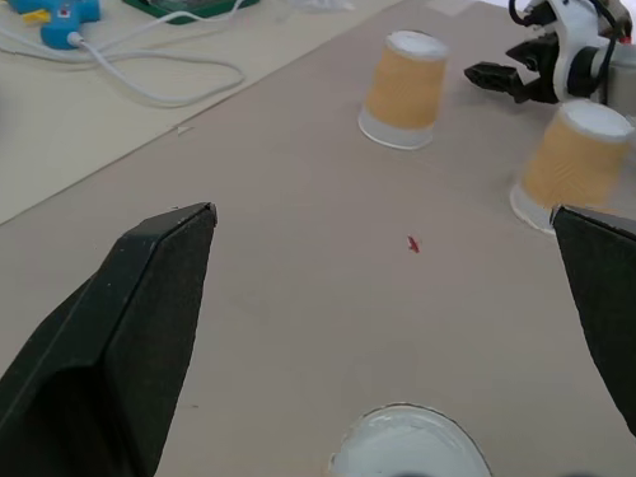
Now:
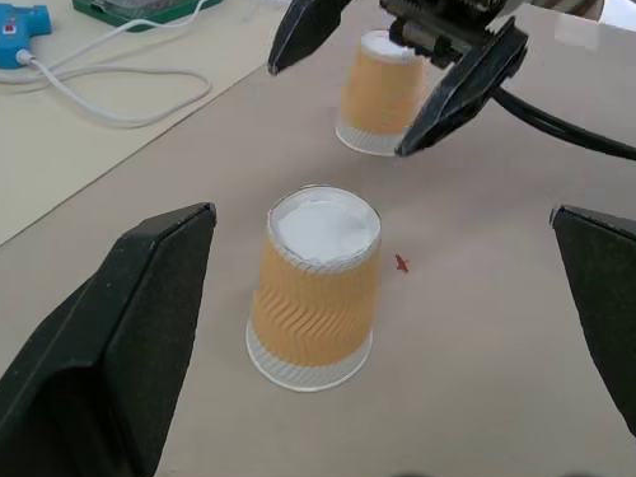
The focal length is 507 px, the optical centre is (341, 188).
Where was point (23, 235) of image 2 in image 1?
[66, 193]
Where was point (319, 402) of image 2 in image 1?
[328, 358]
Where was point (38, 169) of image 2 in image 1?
[83, 138]
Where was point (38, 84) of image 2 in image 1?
[87, 64]
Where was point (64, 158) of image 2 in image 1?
[106, 129]
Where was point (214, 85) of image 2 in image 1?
[247, 76]
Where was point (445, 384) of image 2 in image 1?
[447, 353]
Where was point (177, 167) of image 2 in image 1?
[209, 145]
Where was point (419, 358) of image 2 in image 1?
[423, 328]
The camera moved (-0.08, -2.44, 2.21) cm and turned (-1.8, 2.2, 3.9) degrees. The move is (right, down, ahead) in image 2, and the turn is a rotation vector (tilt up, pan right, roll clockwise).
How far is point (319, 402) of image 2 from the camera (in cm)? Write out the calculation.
Match in image 1: (328, 358)
Lens distortion: small
Without the rotation = (328, 358) rotated by (1.8, -2.2, -3.9) degrees = (320, 342)
Disparity in y = 342 − 402 = -60 px
Pixels from centre = 342 − 188 = 154 px
Depth = (focal length × move down − pixels from centre × move ahead) ÷ disparity = (507 × (-2.44) − 154 × 2.21) ÷ (-60) = (-1237.08 − 340.34) ÷ (-60) = -1577.42 ÷ (-60) = 26.3 cm
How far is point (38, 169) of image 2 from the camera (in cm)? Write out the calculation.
Match in image 1: (83, 138)
Lens distortion: small
Without the rotation = (83, 138) rotated by (1.8, -2.2, -3.9) degrees = (54, 139)
Disparity in y = 139 − 169 = -30 px
Pixels from centre = 139 − 188 = -49 px
Depth = (focal length × move down − pixels from centre × move ahead) ÷ disparity = (507 × (-2.44) − (-49) × 2.21) ÷ (-30) = (-1237.08 − (-108.29)) ÷ (-30) = -1128.79 ÷ (-30) = 37.6 cm
